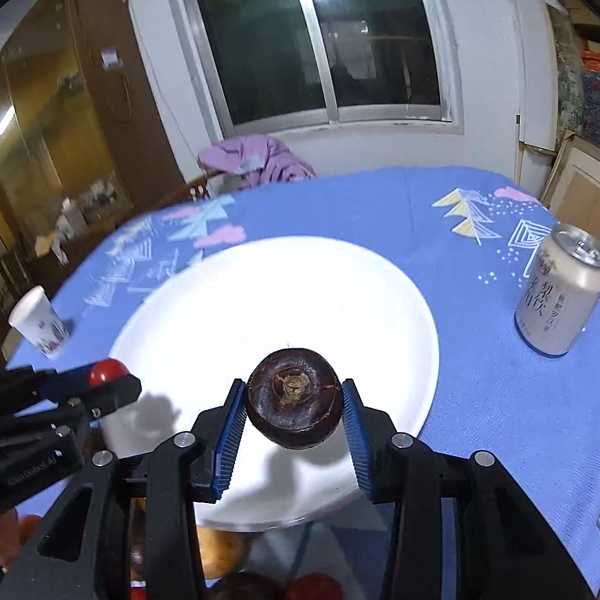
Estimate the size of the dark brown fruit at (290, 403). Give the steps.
Physical size: about 3.9 cm
Edges: (263, 434), (328, 362)
Apparent size = sqrt((328 - 263)^2 + (434 - 362)^2) = 97 px
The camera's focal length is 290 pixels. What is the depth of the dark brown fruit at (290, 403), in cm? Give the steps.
Depth = focal length * physical size / apparent size = 290 * 3.9 / 97 = 11.7 cm
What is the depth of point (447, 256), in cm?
26.5
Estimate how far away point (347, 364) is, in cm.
19.9
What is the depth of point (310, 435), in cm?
9.7
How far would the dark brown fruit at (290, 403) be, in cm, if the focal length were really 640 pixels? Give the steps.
Depth = focal length * physical size / apparent size = 640 * 3.9 / 97 = 25.7 cm
